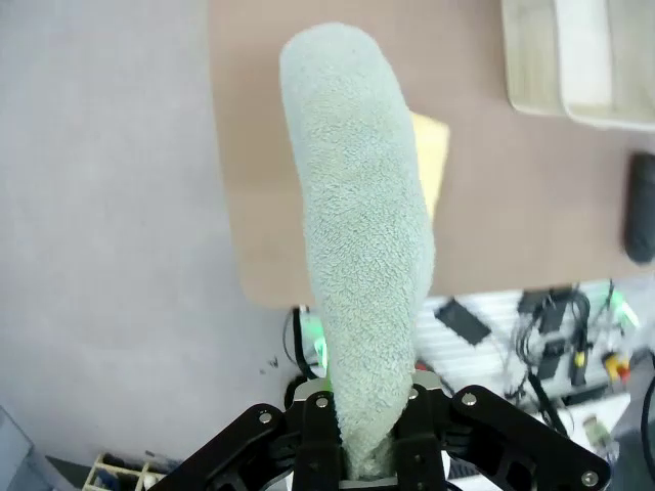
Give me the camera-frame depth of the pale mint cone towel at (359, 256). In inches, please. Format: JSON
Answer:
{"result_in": 4.9}
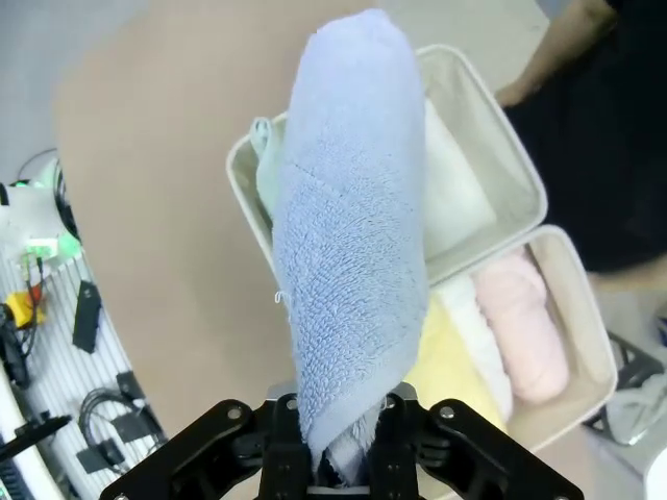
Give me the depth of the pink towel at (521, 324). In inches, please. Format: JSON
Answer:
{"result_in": 15.9}
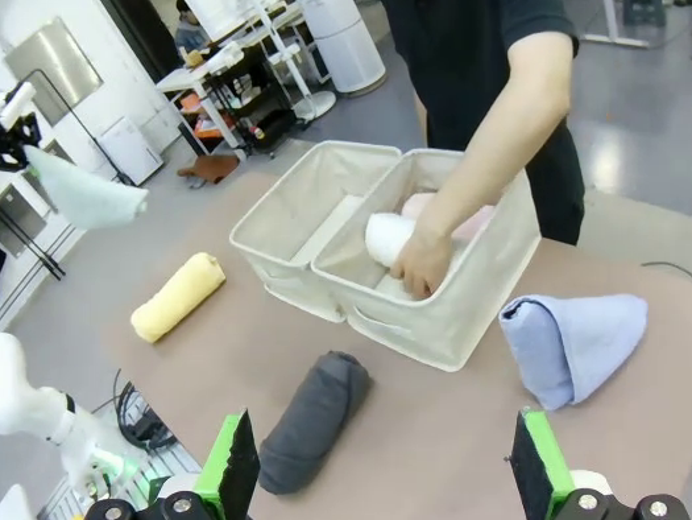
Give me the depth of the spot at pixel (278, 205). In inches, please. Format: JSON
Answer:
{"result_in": 35.0}
